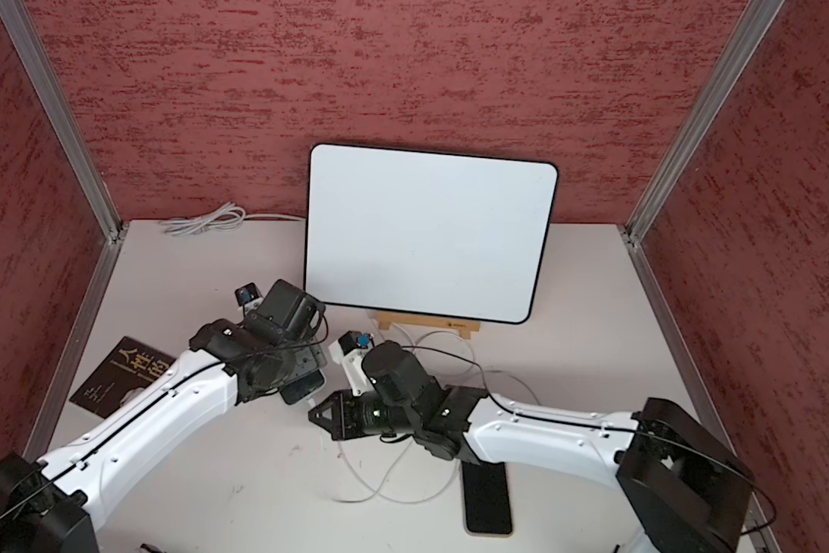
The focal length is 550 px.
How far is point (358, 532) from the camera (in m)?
0.829
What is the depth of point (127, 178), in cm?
117.3
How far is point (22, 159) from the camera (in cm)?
94.3
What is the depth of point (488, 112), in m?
1.048
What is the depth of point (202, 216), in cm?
120.9
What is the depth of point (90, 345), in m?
1.039
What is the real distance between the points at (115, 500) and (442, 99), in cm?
84.9
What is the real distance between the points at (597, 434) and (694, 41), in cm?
79.2
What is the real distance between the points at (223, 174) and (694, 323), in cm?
99.6
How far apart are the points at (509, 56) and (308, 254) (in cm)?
49.4
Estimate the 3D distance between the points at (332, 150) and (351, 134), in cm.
16.7
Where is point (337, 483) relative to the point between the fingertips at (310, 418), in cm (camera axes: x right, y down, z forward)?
3.8, 11.6, 5.3
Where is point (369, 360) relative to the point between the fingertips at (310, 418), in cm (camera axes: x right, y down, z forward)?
8.3, -10.8, -13.5
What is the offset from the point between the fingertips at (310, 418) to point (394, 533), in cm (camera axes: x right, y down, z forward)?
12.5, 17.5, 0.8
